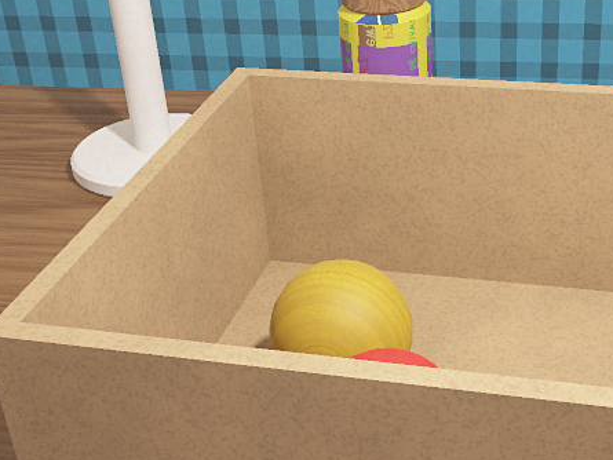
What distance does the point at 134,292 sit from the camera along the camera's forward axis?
500 mm

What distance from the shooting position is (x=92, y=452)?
0.423m

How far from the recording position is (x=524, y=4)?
105.1cm

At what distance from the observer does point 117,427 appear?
412mm

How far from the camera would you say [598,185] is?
0.578 meters

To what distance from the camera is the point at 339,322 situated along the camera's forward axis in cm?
50.4

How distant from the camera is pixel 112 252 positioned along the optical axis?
0.478 metres

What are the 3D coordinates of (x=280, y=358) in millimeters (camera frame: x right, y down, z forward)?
(-9, 44, 380)

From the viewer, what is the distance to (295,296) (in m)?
0.517

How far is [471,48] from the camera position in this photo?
1085 mm

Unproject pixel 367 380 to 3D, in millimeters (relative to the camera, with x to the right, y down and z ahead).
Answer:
(20, 50, 366)
